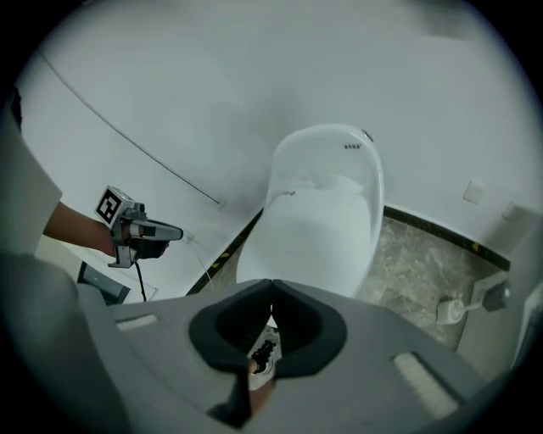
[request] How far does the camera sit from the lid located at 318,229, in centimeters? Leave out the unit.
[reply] 35.5
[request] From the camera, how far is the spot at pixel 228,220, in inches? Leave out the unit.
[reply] 39.4
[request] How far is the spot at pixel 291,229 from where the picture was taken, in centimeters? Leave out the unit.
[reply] 39.8
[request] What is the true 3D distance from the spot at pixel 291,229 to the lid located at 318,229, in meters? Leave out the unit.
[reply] 0.085
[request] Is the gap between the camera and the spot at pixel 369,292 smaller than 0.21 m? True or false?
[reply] false
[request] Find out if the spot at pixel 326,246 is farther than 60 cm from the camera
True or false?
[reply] false
